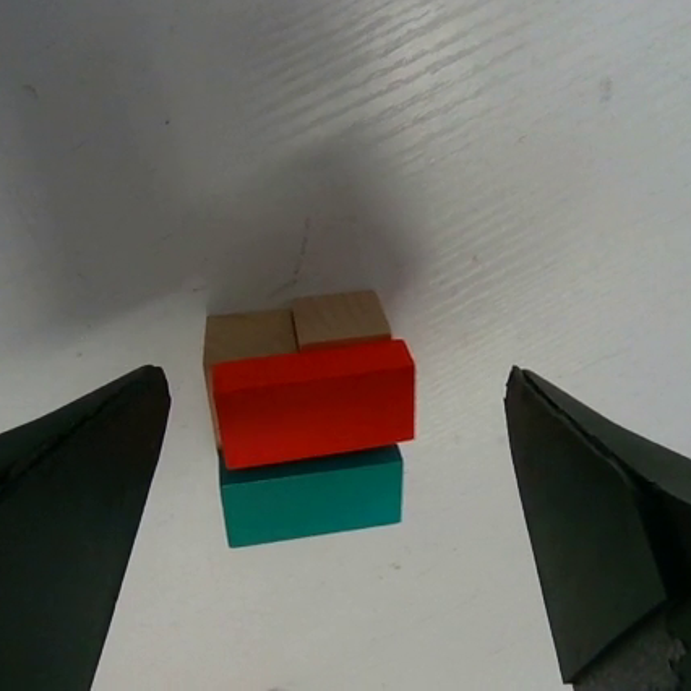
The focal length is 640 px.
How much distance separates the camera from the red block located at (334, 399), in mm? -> 161 millimeters
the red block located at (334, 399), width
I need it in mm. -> 28 millimeters
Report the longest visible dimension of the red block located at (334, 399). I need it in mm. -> 50 millimeters
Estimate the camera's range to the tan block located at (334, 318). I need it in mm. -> 175 millimeters
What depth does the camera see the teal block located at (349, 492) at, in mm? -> 175 millimeters
